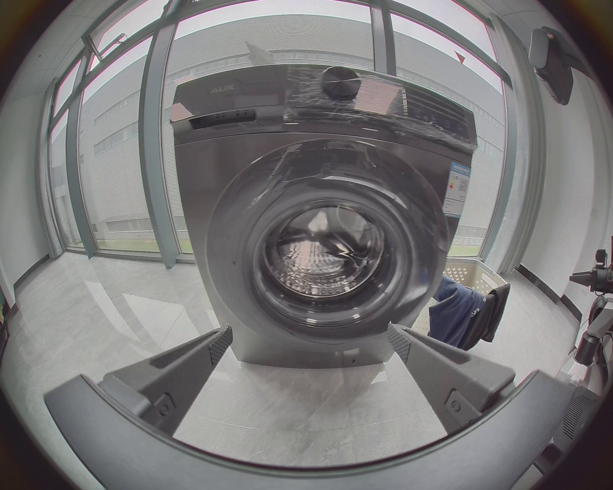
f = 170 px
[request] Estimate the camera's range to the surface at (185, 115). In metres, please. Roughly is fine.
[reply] 0.19
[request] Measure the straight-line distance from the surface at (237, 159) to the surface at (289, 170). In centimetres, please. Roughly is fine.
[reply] 9
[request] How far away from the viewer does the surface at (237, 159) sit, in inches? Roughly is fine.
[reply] 9
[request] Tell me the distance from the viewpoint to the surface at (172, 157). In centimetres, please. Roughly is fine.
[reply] 86
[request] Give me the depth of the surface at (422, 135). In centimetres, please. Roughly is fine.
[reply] 21
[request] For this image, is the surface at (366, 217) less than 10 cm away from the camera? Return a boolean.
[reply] False
